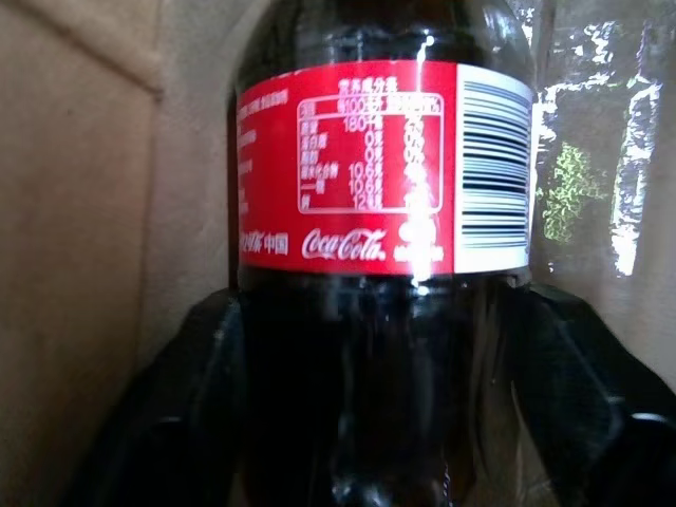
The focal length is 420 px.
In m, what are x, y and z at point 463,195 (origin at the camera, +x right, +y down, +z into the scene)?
(0.021, -0.010, 0.068)

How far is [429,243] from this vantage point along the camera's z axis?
6.6 centimetres

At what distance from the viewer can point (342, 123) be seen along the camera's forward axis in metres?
0.066

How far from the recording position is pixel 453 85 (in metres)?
0.066

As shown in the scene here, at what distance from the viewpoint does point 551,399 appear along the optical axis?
7.1 cm

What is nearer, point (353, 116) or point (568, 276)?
point (353, 116)

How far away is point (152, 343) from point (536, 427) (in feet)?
0.245

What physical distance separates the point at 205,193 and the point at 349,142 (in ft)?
0.120

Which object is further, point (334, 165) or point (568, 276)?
point (568, 276)

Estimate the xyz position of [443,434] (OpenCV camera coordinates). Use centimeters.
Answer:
(1.9, 3.1, 7.3)

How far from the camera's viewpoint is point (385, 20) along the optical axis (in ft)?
0.220

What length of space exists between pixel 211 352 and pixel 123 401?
0.014 m

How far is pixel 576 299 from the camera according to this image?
0.075 m

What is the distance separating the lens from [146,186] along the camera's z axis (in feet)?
0.257

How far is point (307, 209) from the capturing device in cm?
6.8

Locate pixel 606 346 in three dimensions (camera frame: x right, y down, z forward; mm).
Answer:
(44, 15, 66)

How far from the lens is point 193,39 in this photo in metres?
0.082

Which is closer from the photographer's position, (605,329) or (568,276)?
(605,329)

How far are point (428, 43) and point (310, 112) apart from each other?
0.022 metres

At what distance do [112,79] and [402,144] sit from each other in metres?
0.051

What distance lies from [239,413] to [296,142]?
0.049 meters
